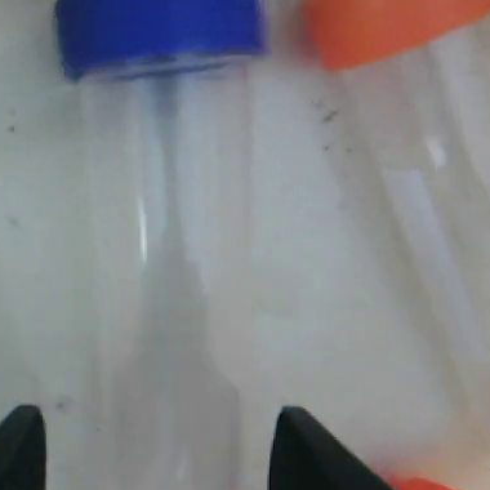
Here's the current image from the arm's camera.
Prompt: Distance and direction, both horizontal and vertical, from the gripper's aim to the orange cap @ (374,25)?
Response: Translate 4 cm to the right and 7 cm up.

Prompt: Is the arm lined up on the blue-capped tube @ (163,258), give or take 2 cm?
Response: No.

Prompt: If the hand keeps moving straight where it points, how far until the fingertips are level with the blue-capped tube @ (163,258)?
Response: Something like 2 cm.

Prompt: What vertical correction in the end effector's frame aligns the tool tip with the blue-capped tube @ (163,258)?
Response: The TCP, moving up or down in the gripper's own frame to center on the blue-capped tube @ (163,258), needs to go 3 cm up.

